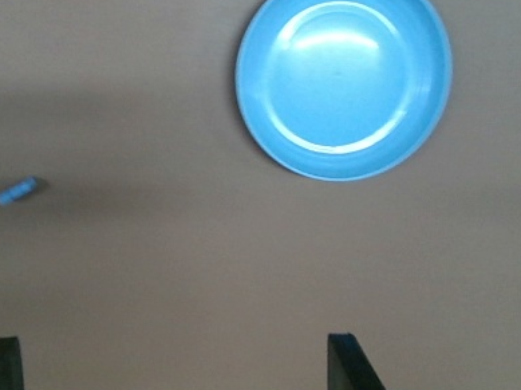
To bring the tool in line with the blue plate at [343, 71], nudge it right.
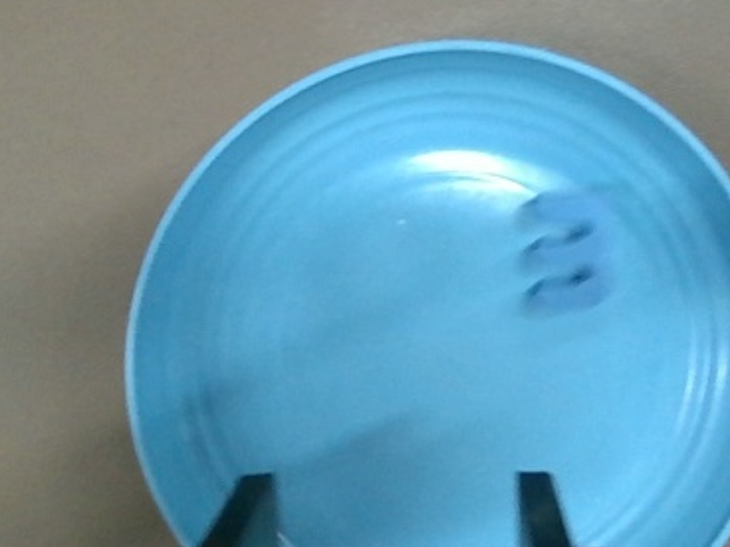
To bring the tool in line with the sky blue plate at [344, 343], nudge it left.
